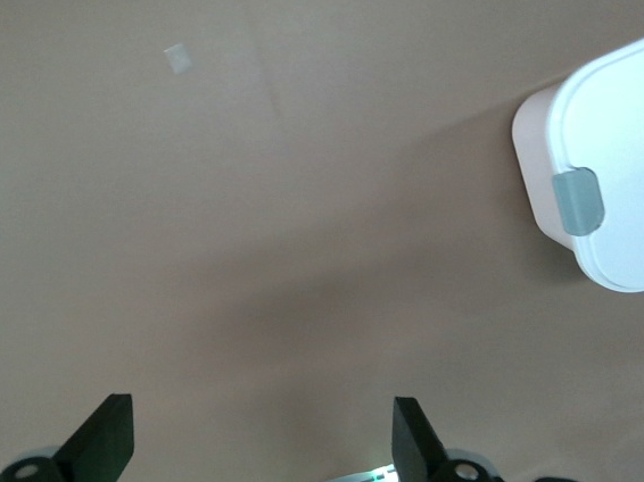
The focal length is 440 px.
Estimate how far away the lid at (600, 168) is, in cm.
42.4
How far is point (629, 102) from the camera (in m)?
0.40
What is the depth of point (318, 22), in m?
0.52
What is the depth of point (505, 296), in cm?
60.9
